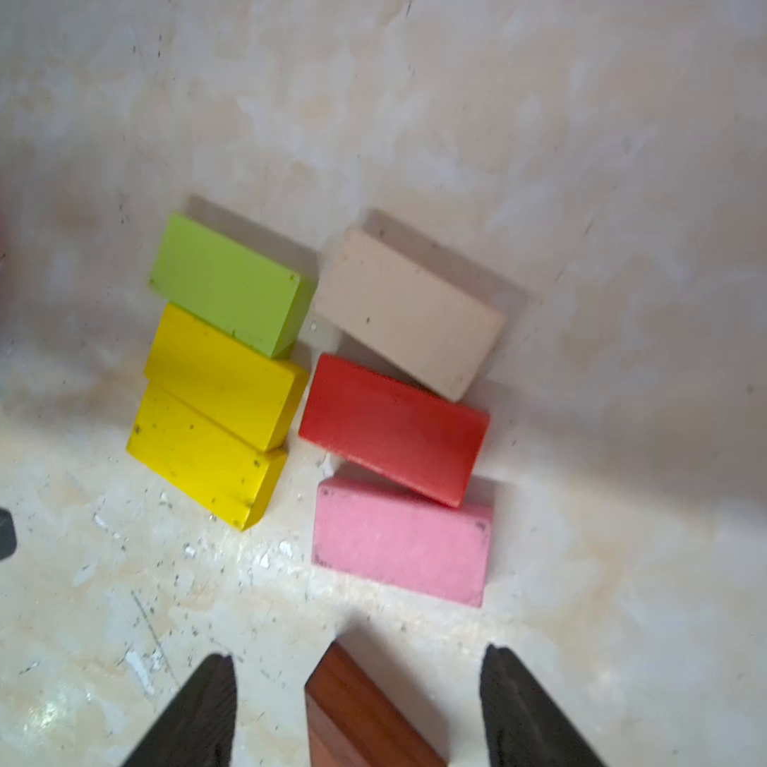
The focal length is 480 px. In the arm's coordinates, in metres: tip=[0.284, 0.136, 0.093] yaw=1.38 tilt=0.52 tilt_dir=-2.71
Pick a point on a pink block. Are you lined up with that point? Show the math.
Pink block: at (384, 536)
Where the gripper would land: (423, 559)
Gap right in the picture ≈ -0.013 m
Gap up in the picture ≈ 0.006 m
Picture right, in the arm's axes = (cos(yaw), sin(yaw)) = (cos(1.38), sin(1.38)) = (0.190, 0.982)
Picture up, in the arm's axes = (-sin(yaw), cos(yaw)) = (-0.982, 0.190)
Move = gap right × picture right + gap up × picture up = -0.013 × (0.190, 0.982) + 0.006 × (-0.982, 0.190) = (-0.008, -0.012) m
New position = tip + move = (0.284, 0.136) + (-0.008, -0.012) = (0.276, 0.124) m
Length of the move = √((-0.008)² + (-0.012)²) = 0.014 m
Lined up (within 0.02 m)? 0.014 < 0.02, so yes
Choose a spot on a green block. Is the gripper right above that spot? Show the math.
Green block: at (214, 277)
Where the gripper would land: (423, 559)
Gap right in the picture ≈ -0.079 m
Gap up in the picture ≈ 0.092 m
Picture right, in the arm's axes = (cos(yaw), sin(yaw)) = (cos(1.38), sin(1.38)) = (0.190, 0.982)
Picture up, in the arm's axes = (-sin(yaw), cos(yaw)) = (-0.982, 0.190)
Move = gap right × picture right + gap up × picture up = -0.079 × (0.190, 0.982) + 0.092 × (-0.982, 0.190) = (-0.105, -0.060) m
New position = tip + move = (0.284, 0.136) + (-0.105, -0.060) = (0.179, 0.076) m
Length of the move = √((-0.105)² + (-0.060)²) = 0.121 m
Lined up (within 0.02 m)? 0.121 ≥ 0.02, so no
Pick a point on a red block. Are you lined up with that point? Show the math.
Red block: at (398, 430)
Where the gripper would land: (423, 559)
Gap right in the picture ≈ -0.009 m
Gap up in the picture ≈ 0.041 m
Picture right, in the arm's axes = (cos(yaw), sin(yaw)) = (cos(1.38), sin(1.38)) = (0.190, 0.982)
Picture up, in the arm's axes = (-sin(yaw), cos(yaw)) = (-0.982, 0.190)
Move = gap right × picture right + gap up × picture up = -0.009 × (0.190, 0.982) + 0.041 × (-0.982, 0.190) = (-0.042, -0.001) m
New position = tip + move = (0.284, 0.136) + (-0.042, -0.001) = (0.242, 0.135) m
Length of the move = √((-0.042)² + (-0.001)²) = 0.042 m
Lined up (within 0.02 m)? 0.042 ≥ 0.02, so no
